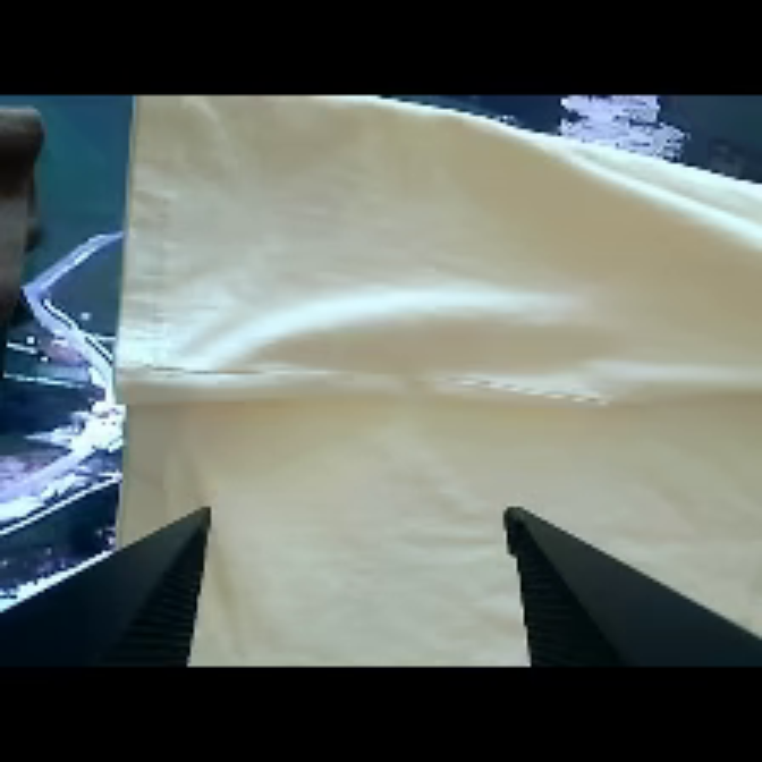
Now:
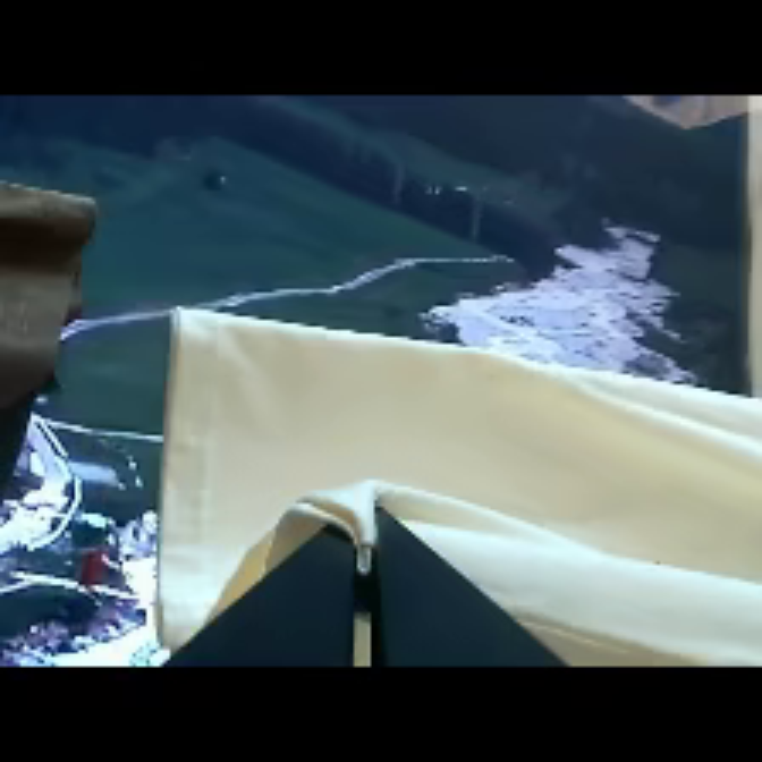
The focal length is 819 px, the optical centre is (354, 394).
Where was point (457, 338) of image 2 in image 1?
hidden
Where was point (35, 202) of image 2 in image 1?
out of view
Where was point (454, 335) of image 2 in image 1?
hidden
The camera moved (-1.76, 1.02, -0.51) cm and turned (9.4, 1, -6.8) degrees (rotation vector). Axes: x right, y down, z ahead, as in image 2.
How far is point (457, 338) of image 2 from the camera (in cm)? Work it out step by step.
In image 1: hidden, so can't triangulate
Depth ≈ 44.9 cm
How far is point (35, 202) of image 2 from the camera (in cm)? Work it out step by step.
In image 1: out of view, so can't triangulate
Depth ≈ 33.6 cm
